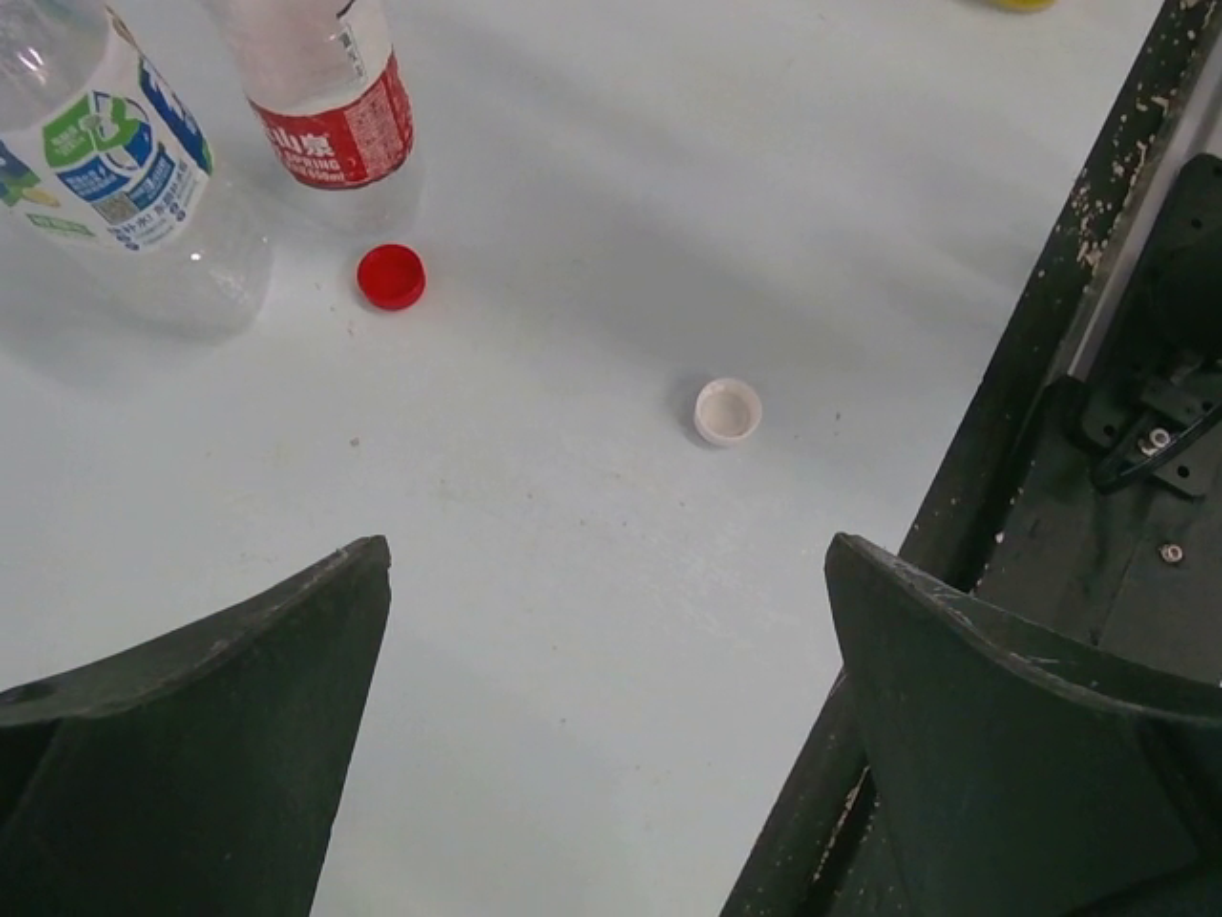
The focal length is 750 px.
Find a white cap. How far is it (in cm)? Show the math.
Pixel: (728, 405)
Edges: (728, 379), (728, 446)
Span in the image = 446 − 379 = 67 px
True span ≈ 3.3 cm
Distance from the camera = focal length × true span ÷ span in the image = 750 × 3.3 ÷ 67 = 36.9 cm
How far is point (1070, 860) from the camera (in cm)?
7.1
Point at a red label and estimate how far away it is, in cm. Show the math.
Pixel: (340, 148)
Edges: (280, 154), (409, 108)
Span in the image = √((409 − 280)² + (154 − 108)²) = 137 px
True span ≈ 5.8 cm
Distance from the camera = focal length × true span ÷ span in the image = 750 × 5.8 ÷ 137 = 31.8 cm
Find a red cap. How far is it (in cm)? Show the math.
Pixel: (392, 277)
Edges: (358, 277), (424, 277)
Span in the image = 424 − 358 = 66 px
True span ≈ 3.3 cm
Distance from the camera = focal length × true span ÷ span in the image = 750 × 3.3 ÷ 66 = 37.5 cm
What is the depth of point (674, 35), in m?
0.428
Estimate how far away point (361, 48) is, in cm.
27.7
